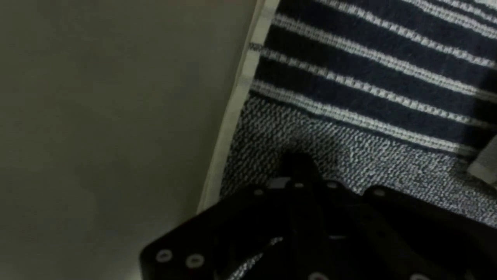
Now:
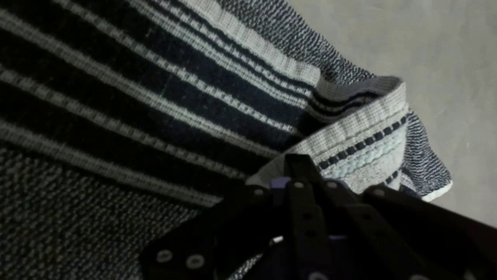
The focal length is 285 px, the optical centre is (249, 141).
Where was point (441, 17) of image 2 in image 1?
out of view
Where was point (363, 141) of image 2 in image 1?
out of view
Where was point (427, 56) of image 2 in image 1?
out of view
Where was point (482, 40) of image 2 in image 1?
out of view
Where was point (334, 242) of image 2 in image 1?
on the gripper
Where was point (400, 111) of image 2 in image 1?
out of view
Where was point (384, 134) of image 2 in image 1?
out of view
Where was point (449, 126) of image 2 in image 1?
out of view
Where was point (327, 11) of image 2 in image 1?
out of view
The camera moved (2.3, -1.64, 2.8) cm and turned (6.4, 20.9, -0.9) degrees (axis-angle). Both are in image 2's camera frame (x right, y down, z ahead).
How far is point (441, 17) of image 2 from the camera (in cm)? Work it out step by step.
Same point in image 1: out of view, so can't triangulate
Depth ≈ 34.1 cm
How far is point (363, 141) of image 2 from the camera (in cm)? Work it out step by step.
Same point in image 1: out of view, so can't triangulate
Depth ≈ 17.7 cm
